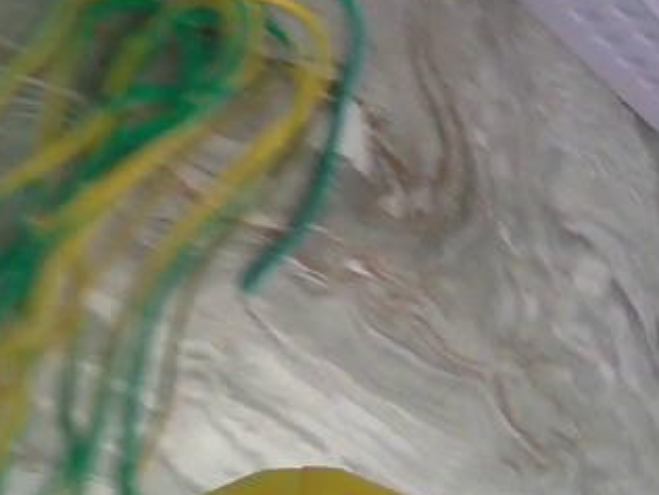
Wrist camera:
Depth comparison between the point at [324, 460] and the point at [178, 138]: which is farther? the point at [324, 460]
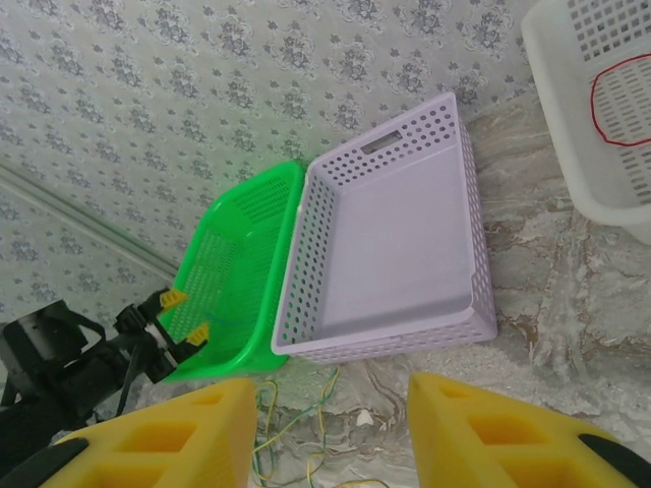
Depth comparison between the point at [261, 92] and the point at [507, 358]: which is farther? the point at [261, 92]
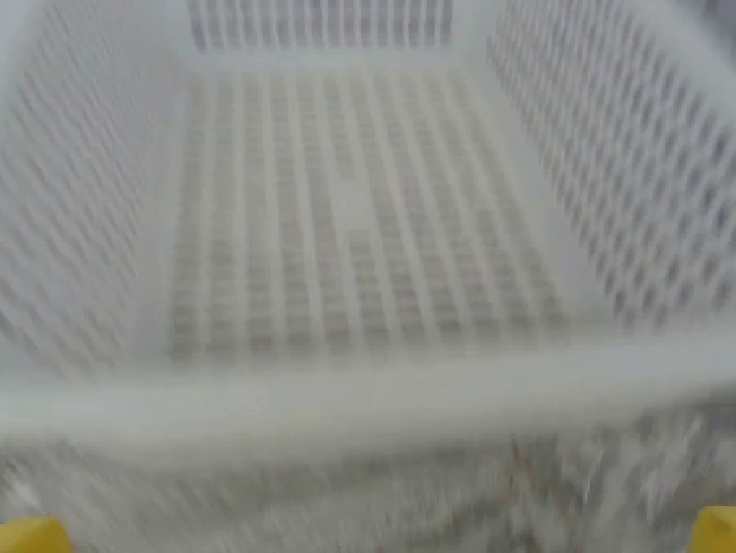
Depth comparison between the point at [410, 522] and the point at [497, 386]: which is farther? the point at [410, 522]
